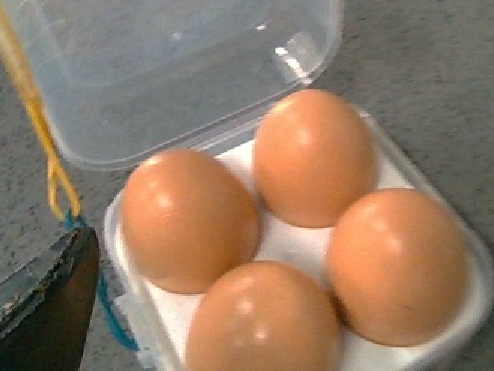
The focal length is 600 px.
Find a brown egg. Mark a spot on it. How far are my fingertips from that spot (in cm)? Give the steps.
Where the fingertips would meet: at (330, 248), depth ≈ 10.0 cm
Brown egg: at (260, 344), depth ≈ 14.7 cm
Ahead = object depth − fingertip depth = 14.7 − 10.0 = 4.7 cm
Right of the fingertips ≈ -1.3 cm
Down from the fingertips ≈ 3.4 cm
Total distance = √(ahead² + right² + down²) = √(4.7² + (-1.3)² + 3.4²) = 5.9 cm
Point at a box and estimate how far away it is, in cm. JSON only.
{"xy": [470, 302], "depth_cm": 17.4}
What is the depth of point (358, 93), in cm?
28.5
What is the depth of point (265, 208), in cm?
20.3
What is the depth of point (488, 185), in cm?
24.5
